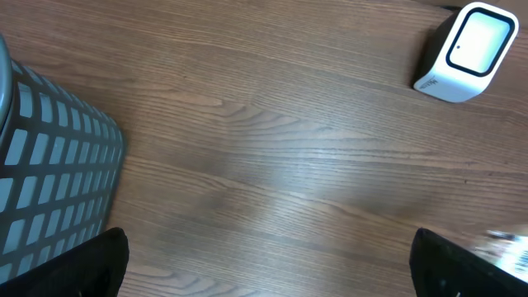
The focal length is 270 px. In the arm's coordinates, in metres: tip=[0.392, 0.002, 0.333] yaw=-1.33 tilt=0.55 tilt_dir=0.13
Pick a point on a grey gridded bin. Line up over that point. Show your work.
Grey gridded bin: pixel (61, 139)
Spot straight below the gripper: (249, 188)
Gap right in the image: about -0.175 m
Gap up in the image: about 0.053 m
Image right, in the arm's axes = (cos(yaw), sin(yaw)) = (cos(-1.33), sin(-1.33)) = (0.238, -0.971)
Image up, in the arm's axes = (-sin(yaw), cos(yaw)) = (0.971, 0.238)
Move = gap right * image right + gap up * image up = -0.175 * (0.238, -0.971) + 0.053 * (0.971, 0.238) = (0.010, 0.183) m
Target = tip + move = (0.392, 0.002) + (0.010, 0.183) = (0.402, 0.185) m
Distance to move = sqrt(0.010^2 + 0.183^2) = 0.183 m
Already lined up (within 0.02 m)? 0.183 >= 0.02, so no
